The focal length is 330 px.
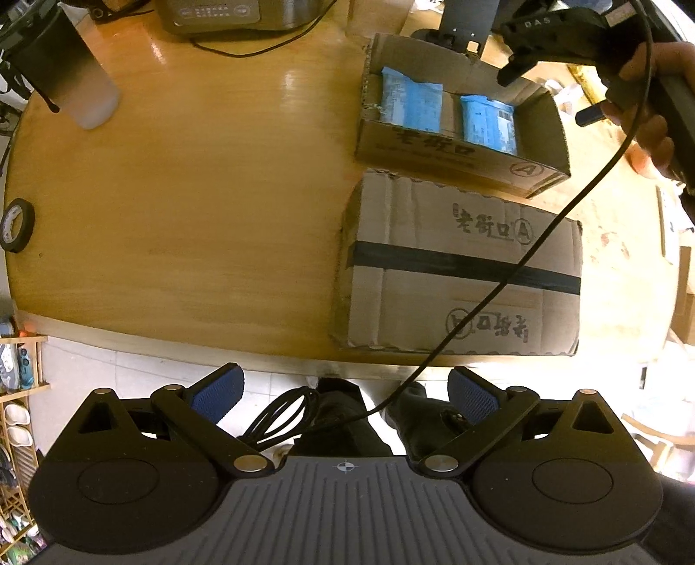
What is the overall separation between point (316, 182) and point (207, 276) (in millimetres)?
132

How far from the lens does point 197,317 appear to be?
0.269 meters

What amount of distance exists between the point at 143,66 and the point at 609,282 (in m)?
0.681

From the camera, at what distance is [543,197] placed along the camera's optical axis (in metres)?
0.314

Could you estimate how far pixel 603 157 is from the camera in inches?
13.19

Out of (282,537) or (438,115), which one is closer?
(282,537)

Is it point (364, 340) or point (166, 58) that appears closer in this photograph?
point (364, 340)

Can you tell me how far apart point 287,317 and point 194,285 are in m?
0.091

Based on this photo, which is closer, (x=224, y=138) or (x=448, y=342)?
(x=448, y=342)

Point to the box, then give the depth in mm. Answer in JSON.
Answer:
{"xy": [451, 152], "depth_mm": 249}

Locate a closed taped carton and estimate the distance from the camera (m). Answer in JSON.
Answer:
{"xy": [460, 265], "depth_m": 0.216}

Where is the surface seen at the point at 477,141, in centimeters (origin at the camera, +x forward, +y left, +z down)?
(28.6, -13.8, -16.6)

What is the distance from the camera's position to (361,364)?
287 mm

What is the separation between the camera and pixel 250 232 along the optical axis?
0.910 feet

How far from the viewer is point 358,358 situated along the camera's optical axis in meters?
0.285

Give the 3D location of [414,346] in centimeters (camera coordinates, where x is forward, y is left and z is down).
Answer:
(20.8, -4.6, 3.0)

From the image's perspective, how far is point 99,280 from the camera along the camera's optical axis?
10.16 inches

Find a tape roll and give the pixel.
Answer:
[15, 226]

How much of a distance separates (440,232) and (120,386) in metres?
1.078

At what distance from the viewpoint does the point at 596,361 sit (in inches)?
12.69
